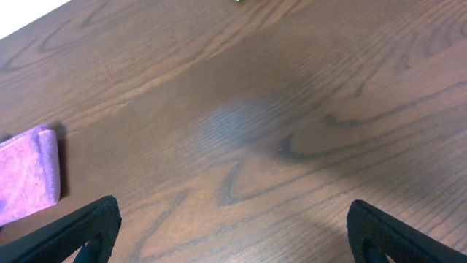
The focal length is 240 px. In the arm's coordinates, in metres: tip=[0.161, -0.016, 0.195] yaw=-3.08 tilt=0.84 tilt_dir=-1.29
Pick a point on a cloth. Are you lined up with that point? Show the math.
Cloth: at (30, 172)
Spot straight below the gripper: (272, 224)
Gap right in the picture ≈ -0.344 m
Gap up in the picture ≈ 0.067 m
Picture right, in the arm's axes = (cos(yaw), sin(yaw)) = (cos(-3.08), sin(-3.08)) = (-0.998, -0.062)
Picture up, in the arm's axes = (-sin(yaw), cos(yaw)) = (0.062, -0.998)
Move = gap right · picture right + gap up · picture up = -0.344 · (-0.998, -0.062) + 0.067 · (0.062, -0.998) = (0.347, -0.046) m
Goal = tip + move = (0.161, -0.016) + (0.347, -0.046) = (0.508, -0.062) m
Length of the move = √(0.347² + (-0.046)²) = 0.350 m
Lined up (within 0.02 m)? 0.350 ≥ 0.02, so no
